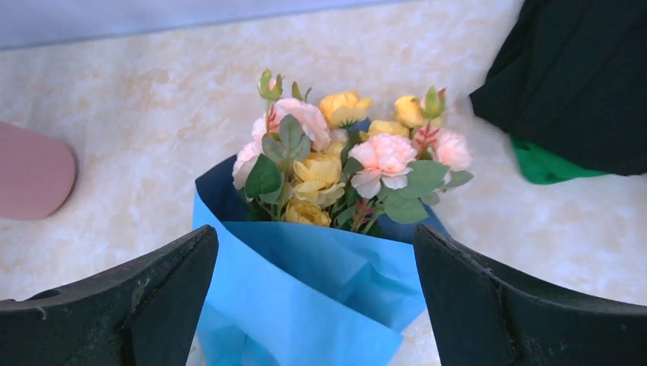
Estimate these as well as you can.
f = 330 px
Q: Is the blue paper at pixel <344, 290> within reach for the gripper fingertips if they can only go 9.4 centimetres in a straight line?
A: no
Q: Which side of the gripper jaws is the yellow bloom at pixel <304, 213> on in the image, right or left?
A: left
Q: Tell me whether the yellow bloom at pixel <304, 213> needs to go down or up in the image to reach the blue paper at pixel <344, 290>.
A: down
